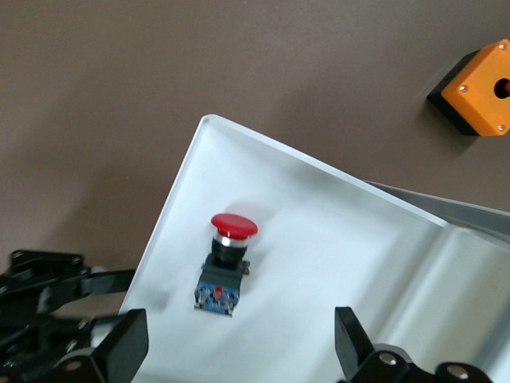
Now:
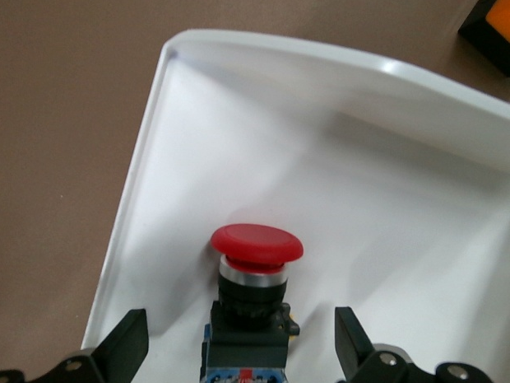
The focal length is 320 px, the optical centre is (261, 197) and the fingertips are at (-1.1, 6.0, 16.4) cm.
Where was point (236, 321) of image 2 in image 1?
[217, 261]
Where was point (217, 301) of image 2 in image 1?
[210, 251]
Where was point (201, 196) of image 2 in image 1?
[213, 195]
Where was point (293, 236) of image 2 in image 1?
[254, 224]
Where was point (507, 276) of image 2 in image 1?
[389, 271]
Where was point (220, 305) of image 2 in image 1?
[211, 253]
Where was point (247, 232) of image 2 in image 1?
[230, 219]
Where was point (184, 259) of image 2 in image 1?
[200, 227]
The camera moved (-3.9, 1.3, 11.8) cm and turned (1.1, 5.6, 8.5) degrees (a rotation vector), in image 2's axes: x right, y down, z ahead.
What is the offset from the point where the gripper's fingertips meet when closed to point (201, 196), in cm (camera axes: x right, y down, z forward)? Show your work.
Match in image 1: (213, 195)
Lens distortion: small
With the camera's turn undone = (213, 195) rotated by (-1.1, -5.6, -8.5) degrees = (181, 211)
Disparity in x = 181 − 201 = -20 px
Pixels from centre = 181 − 261 = -80 px
Depth = (focal length × move right − pixels from centre × move ahead) ÷ disparity = (320 × (-3.9) − (-80) × 11.8) ÷ (-20) = (-1248 − (-944)) ÷ (-20) = -304 ÷ (-20) = 15.2 cm
Right of the camera = (x − centre x) × depth ÷ focal length = (201 − 261) × 15.2 ÷ 320 = -2.9 cm
Down from the camera = (y − centre y) × depth ÷ focal length = (196 − 197) × 15.2 ÷ 320 = 0.0 cm
Offset = (right, down, depth) − fingertips = (-2.9, 0.0, 15.2) − (-1.1, 6.0, 16.4) = (-1.8, -6.0, -1.2) cm
Is that point where the fingertips would close? no
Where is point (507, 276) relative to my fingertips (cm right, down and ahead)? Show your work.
Match in image 1: (389, 271)
Lens distortion: small
With the camera's turn undone = (389, 271) rotated by (-1.1, -5.6, -8.5) degrees = (364, 258)
Disparity in x = 364 − 507 = -143 px
Pixels from centre = 364 − 261 = 103 px
Depth = (focal length × move right − pixels from centre × move ahead) ÷ disparity = (320 × (-3.9) − 103 × 11.8) ÷ (-143) = (-1248 − 1215.4) ÷ (-143) = -2463.4 ÷ (-143) = 17.2 cm
Right of the camera ≈ 13.4 cm
Down from the camera ≈ 4.3 cm
Offset = (right, down, depth) − fingertips = (13.4, 4.3, 17.2) − (-1.1, 6.0, 16.4) = (14.5, -1.7, 0.8) cm
Is that point where the fingertips would close? no
